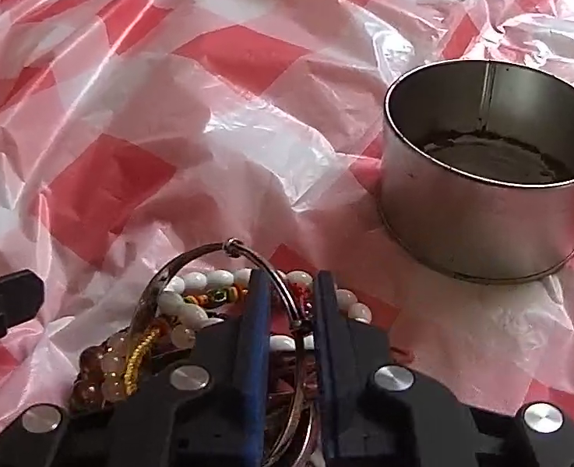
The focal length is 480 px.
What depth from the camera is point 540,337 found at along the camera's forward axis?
157 mm

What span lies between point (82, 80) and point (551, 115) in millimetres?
252

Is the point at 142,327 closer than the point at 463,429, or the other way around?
the point at 463,429

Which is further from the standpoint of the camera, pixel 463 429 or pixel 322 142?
pixel 322 142

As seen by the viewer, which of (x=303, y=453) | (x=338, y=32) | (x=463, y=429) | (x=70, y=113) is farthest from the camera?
(x=338, y=32)

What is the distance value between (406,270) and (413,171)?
0.132 ft

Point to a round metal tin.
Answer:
(496, 178)

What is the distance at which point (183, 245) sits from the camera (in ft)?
0.612

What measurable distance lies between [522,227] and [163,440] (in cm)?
13.7

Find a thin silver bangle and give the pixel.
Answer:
(283, 293)

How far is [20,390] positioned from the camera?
0.439ft

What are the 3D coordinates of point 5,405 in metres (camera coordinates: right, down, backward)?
(-0.089, 0.058, -0.127)

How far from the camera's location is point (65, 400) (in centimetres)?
14.3

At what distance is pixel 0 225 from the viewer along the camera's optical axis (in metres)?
0.191

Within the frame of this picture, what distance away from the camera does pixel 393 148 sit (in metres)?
0.175

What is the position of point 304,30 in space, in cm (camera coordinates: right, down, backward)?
(1.1, -11.9, -26.5)

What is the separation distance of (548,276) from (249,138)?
0.142 meters

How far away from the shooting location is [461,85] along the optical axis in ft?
0.700

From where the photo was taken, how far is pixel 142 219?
0.189 meters
